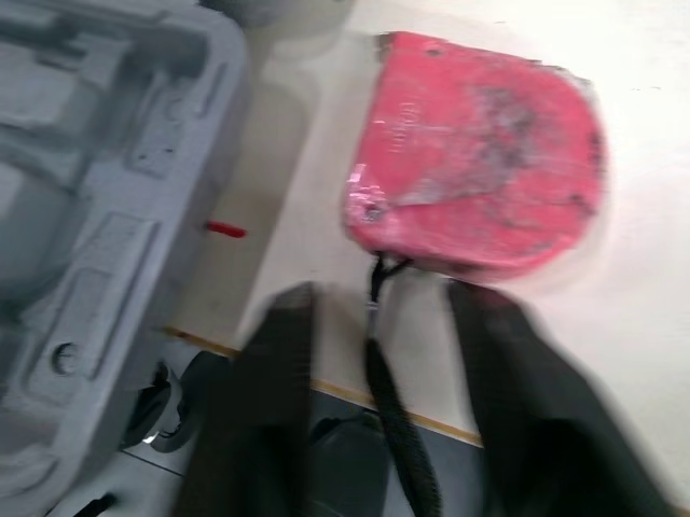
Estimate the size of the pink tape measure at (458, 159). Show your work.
True span ≈ 5.4 cm
Opposite edges: (362, 134), (600, 197)
Apparent span = √((600 − 362)² + (197 − 134)²) = 246 px
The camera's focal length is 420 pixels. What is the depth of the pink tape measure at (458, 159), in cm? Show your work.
Distance = focal length × true span / apparent span = 420 × 5.4 / 246 = 9.2 cm
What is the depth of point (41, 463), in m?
0.083
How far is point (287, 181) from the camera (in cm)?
11.1
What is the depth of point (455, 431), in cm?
9.6
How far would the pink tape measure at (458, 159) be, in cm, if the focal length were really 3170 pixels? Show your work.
Distance = focal length × true span / apparent span = 3170 × 5.4 / 246 = 69.6 cm
